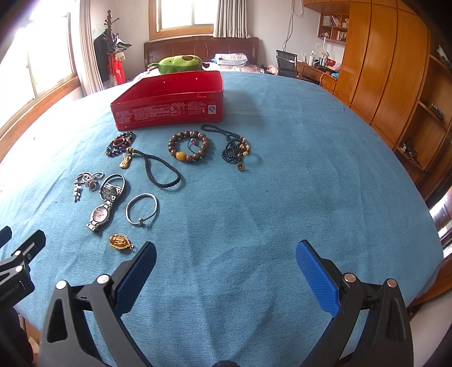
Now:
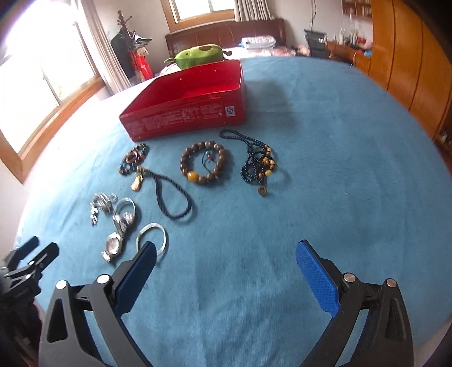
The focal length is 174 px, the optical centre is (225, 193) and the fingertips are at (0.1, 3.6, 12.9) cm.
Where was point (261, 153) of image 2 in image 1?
[238, 141]
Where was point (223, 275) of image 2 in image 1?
[214, 231]
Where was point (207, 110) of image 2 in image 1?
[193, 106]
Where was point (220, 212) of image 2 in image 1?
[206, 182]
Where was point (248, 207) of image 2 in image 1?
[229, 178]
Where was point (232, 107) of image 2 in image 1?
[214, 106]
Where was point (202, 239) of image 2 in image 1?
[192, 203]
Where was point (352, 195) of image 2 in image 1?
[314, 174]
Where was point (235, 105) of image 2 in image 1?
[216, 104]
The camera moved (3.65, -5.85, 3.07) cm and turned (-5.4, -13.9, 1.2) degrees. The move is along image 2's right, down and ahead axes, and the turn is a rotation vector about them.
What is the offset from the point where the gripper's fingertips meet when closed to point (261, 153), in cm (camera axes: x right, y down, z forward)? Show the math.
Match in image 1: (238, 141)
Lens distortion: small
Without the rotation = (238, 141) rotated by (5.4, 13.9, -1.2) degrees = (282, 119)
Shift in y = 119 − 153 = -34 px
Pixels from centre = 119 − 193 = -74 px
Depth = (focal length × move down − pixels from centre × move ahead) / shift = (174 × (-5.85) − (-74) × 3.07) / (-34) = (-1017.9 − (-227.18)) / (-34) = -790.72 / (-34) = 23.3 cm
Right of the camera ≈ 5.0 cm
Down from the camera ≈ -5.4 cm
Offset = (right, down, depth) − fingertips = (5.0, -5.4, 23.3) − (0.1, 3.6, 12.9) = (4.9, -9.0, 10.4) cm
Would closing now pinch that exact spot? no
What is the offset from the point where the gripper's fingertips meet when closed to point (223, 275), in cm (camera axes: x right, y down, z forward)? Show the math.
Match in image 1: (214, 231)
Lens distortion: too large to triangulate
Depth by eye ≈ 16.1 cm
Right of the camera ≈ -0.2 cm
Down from the camera ≈ 8.3 cm
Offset = (right, down, depth) − fingertips = (-0.2, 8.3, 16.1) − (0.1, 3.6, 12.9) = (-0.3, 4.7, 3.2) cm
Would closing now pinch that exact spot? no
